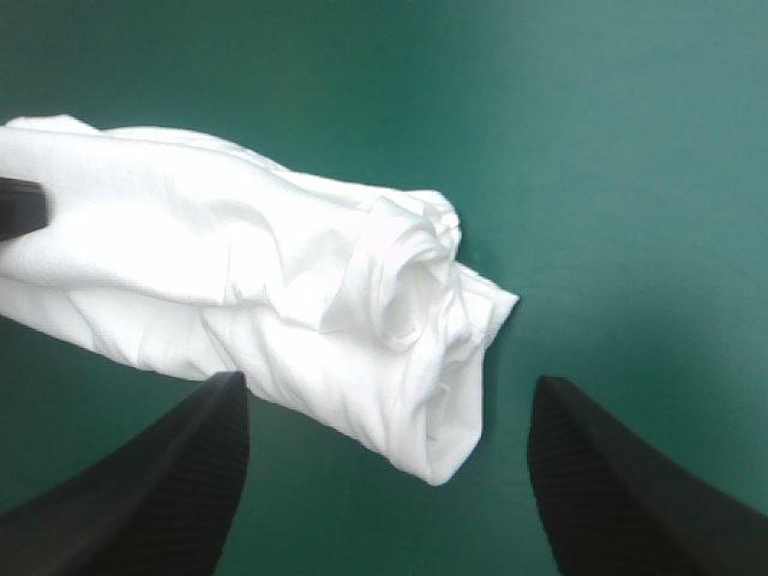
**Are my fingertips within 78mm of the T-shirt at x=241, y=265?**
no

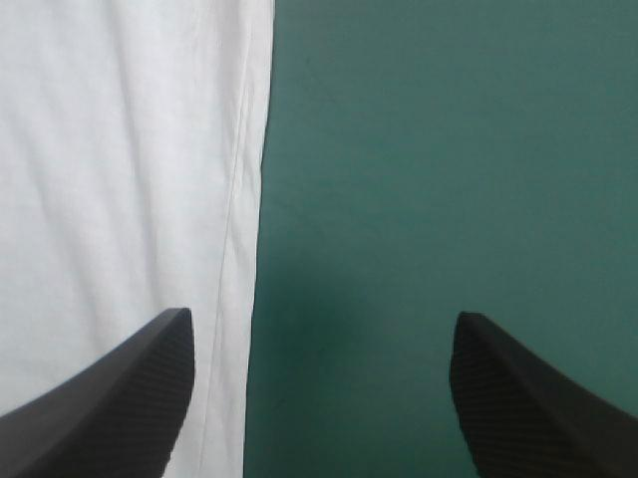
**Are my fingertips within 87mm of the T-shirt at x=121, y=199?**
no

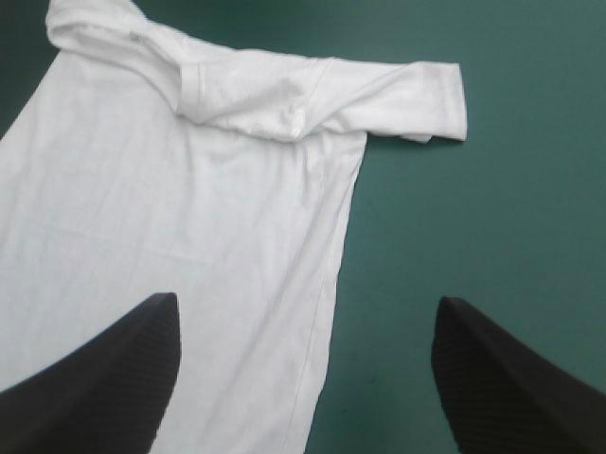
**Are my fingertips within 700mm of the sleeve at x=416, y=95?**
yes

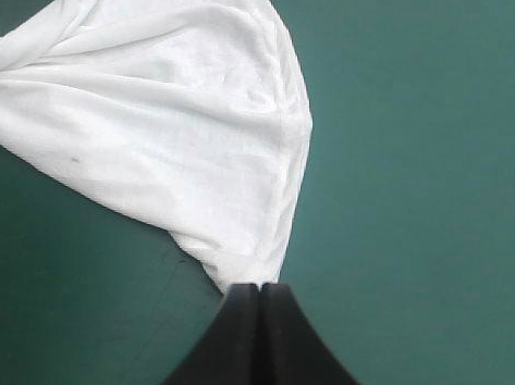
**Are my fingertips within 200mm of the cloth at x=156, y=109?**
no

